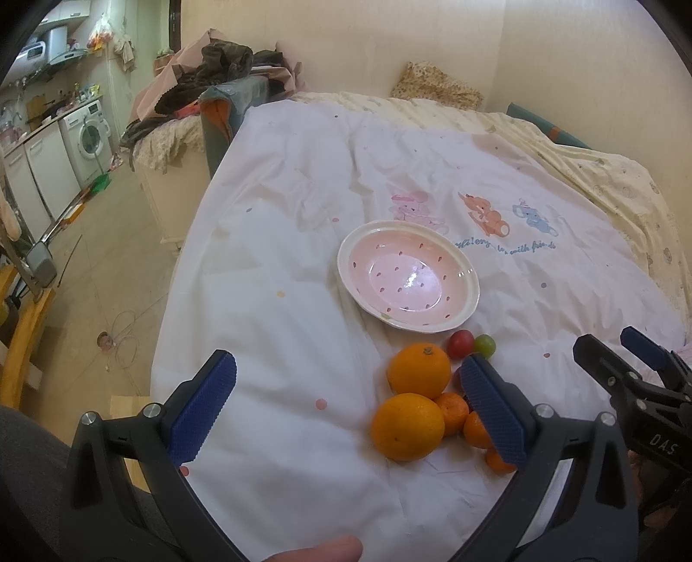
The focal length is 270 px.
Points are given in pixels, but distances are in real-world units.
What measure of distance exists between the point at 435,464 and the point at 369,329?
163 mm

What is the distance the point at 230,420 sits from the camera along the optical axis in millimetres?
192

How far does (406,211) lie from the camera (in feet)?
1.537

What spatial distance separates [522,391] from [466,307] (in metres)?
0.132

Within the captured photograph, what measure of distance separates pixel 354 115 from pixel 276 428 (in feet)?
2.872

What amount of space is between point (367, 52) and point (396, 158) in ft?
3.899

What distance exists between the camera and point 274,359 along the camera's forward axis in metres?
0.237

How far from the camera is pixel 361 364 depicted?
10.21 inches

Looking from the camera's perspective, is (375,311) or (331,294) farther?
(331,294)

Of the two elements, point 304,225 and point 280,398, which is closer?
point 280,398

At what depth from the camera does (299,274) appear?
12.76 inches

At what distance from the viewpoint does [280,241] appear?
0.356m

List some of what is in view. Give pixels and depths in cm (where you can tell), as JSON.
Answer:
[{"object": "pink strawberry-pattern plate", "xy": [409, 279], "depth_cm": 36.5}, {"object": "washing machine", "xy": [89, 134]}, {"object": "oranges", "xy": [408, 426], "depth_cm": 18.2}]

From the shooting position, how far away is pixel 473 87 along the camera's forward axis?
4.448ft

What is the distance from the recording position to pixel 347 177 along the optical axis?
1.669 feet

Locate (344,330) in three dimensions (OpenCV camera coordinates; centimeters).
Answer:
(-0.4, 5.7, 28.3)

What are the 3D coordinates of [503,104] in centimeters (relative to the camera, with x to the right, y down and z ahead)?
(108.5, -120.6, 132.7)

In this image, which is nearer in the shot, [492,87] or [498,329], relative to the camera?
[498,329]
